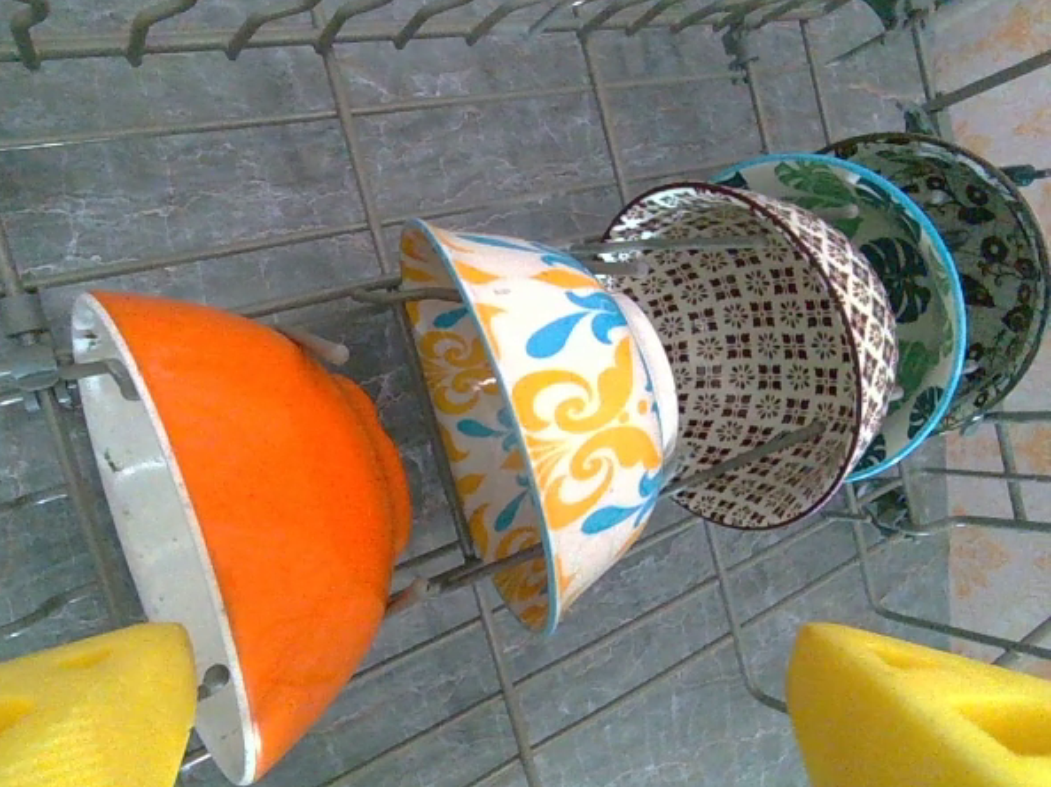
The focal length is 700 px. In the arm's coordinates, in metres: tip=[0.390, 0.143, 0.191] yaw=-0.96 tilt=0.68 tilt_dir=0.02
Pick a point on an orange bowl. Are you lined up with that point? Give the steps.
Orange bowl: at (254, 477)
Where the gripper would land if lowered vertically: (376, 584)
Gap right in the image ~ -0.027 m
Gap up in the image ~ 0.024 m
Image right, in the arm's axes = (cos(yaw), sin(yaw)) = (cos(-0.96), sin(-0.96)) = (0.574, -0.819)
Image up, in the arm's axes = (-sin(yaw), cos(yaw)) = (0.819, 0.574)
Move = gap right * image right + gap up * image up = -0.027 * (0.574, -0.819) + 0.024 * (0.819, 0.574) = (0.004, 0.036) m
New position = tip + move = (0.390, 0.143) + (0.004, 0.036) = (0.394, 0.179) m
Length of the move = sqrt(0.004**2 + 0.036**2) = 0.036 m
Lined up (within 0.02 m)? 0.036 >= 0.02, so no
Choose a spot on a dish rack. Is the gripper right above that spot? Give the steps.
Dish rack: at (16, 385)
Where the gripper would land if lowered vertically: (376, 584)
Gap right in the image ~ -0.082 m
Gap up in the image ~ 0.047 m
Image right, in the arm's axes = (cos(yaw), sin(yaw)) = (cos(-0.96), sin(-0.96)) = (0.574, -0.819)
Image up, in the arm's axes = (-sin(yaw), cos(yaw)) = (0.819, 0.574)
Move = gap right * image right + gap up * image up = -0.082 * (0.574, -0.819) + 0.047 * (0.819, 0.574) = (-0.009, 0.094) m
New position = tip + move = (0.390, 0.143) + (-0.009, 0.094) = (0.381, 0.237) m
Length of the move = sqrt((-0.009)**2 + 0.094**2) = 0.094 m
Lined up (within 0.02 m)? 0.094 >= 0.02, so no
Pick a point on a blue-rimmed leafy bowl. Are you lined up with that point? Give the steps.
Blue-rimmed leafy bowl: at (557, 415)
Where the gripper would land if lowered vertically: (376, 584)
Gap right in the image ~ 0.034 m
Gap up in the image ~ 0.037 m
Image right, in the arm's axes = (cos(yaw), sin(yaw)) = (cos(-0.96), sin(-0.96)) = (0.574, -0.819)
Image up, in the arm's axes = (-sin(yaw), cos(yaw)) = (0.819, 0.574)
Move = gap right * image right + gap up * image up = 0.034 * (0.574, -0.819) + 0.037 * (0.819, 0.574) = (0.050, -0.007) m
New position = tip + move = (0.390, 0.143) + (0.050, -0.007) = (0.440, 0.136) m
Length of the move = sqrt(0.050**2 + (-0.007)**2) = 0.050 m
Lined up (within 0.02 m)? 0.050 >= 0.02, so no
